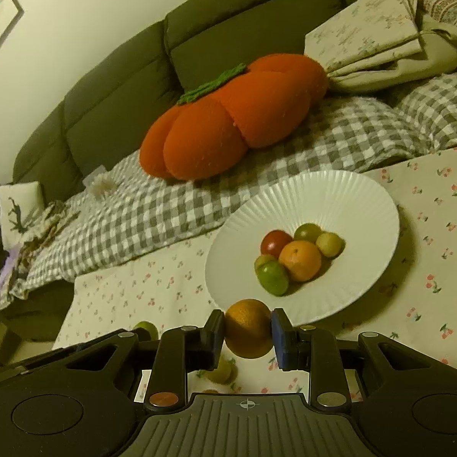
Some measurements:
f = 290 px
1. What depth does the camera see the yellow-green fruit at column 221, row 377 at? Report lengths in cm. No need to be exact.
25 centimeters.
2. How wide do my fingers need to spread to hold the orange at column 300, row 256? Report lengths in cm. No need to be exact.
4 centimeters.
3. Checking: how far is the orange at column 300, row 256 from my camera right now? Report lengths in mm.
271 millimeters.
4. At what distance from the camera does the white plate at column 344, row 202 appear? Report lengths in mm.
309 millimeters.
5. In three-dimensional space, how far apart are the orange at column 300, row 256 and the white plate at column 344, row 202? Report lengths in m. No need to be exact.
0.09 meters.
